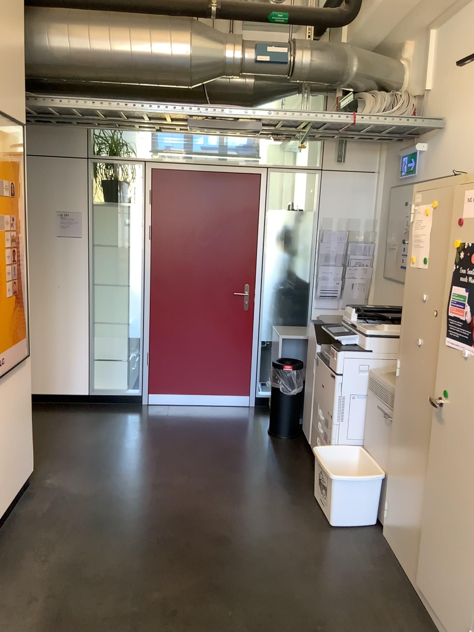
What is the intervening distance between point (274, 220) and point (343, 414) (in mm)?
2001

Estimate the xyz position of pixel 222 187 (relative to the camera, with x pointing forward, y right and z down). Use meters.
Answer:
(4.57, -0.12, -1.05)

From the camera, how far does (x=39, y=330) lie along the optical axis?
4.68 meters

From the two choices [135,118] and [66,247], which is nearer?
[135,118]

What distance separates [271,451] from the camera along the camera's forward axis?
393 centimetres

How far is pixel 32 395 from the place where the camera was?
4695 mm

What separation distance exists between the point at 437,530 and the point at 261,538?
3.17ft

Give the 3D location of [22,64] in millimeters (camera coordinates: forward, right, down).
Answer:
(2836, -1147, -1313)

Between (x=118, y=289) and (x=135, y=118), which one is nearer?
(x=135, y=118)

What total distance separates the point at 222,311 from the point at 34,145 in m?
2.10

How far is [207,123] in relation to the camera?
3523mm

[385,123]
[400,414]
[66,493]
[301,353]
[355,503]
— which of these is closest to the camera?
[400,414]

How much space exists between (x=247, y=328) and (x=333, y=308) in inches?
31.1

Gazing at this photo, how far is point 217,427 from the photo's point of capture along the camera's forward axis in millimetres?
4371

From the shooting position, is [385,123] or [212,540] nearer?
[212,540]

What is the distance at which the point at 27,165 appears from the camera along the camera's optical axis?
4438 millimetres

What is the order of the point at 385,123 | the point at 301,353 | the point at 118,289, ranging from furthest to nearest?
1. the point at 118,289
2. the point at 301,353
3. the point at 385,123

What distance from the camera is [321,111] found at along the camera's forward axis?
148 inches

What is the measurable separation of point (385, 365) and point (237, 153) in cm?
236

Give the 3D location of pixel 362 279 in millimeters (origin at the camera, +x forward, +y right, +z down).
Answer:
(4688, 1125, -267)

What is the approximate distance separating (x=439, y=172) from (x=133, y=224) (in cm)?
255

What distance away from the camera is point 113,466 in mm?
3561

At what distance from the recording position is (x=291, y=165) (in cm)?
457
